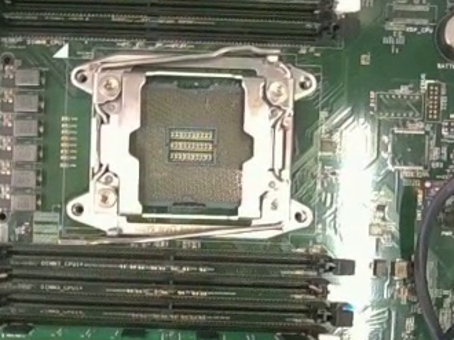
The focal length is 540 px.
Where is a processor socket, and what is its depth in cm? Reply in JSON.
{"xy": [191, 128], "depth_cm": 22.6}
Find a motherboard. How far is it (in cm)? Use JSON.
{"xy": [139, 152], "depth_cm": 22.6}
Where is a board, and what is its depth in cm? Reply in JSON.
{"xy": [399, 117], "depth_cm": 22.8}
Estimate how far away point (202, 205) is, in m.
0.227
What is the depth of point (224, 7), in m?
0.225
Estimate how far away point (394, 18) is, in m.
0.228
